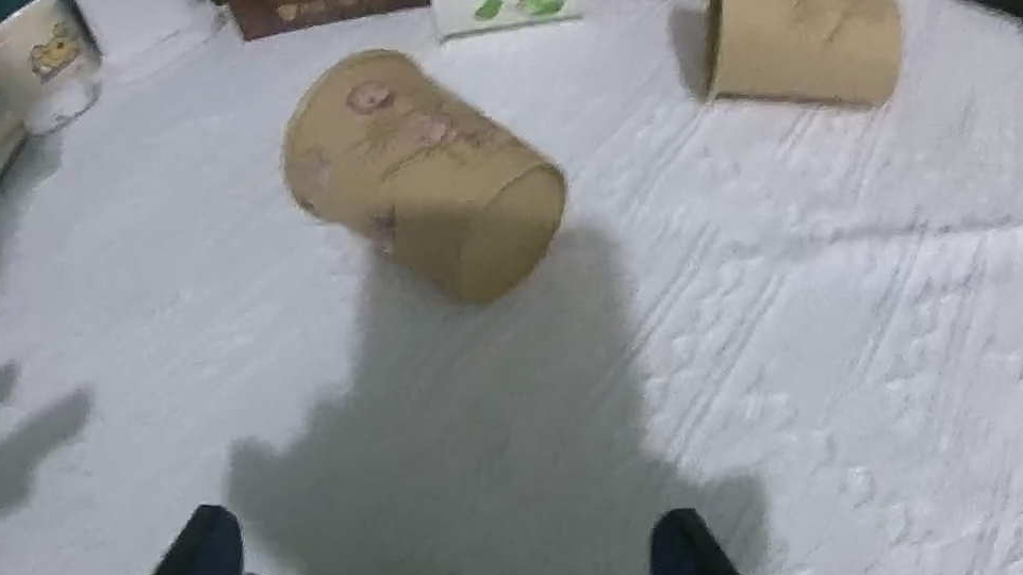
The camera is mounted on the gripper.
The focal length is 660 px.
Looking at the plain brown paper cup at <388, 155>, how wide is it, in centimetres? I'd estimate 5.7 cm.
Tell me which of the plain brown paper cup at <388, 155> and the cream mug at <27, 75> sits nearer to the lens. The plain brown paper cup is closest.
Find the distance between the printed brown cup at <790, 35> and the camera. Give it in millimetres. 212 mm from the camera.
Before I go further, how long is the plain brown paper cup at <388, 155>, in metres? Best guess, 0.101 m.
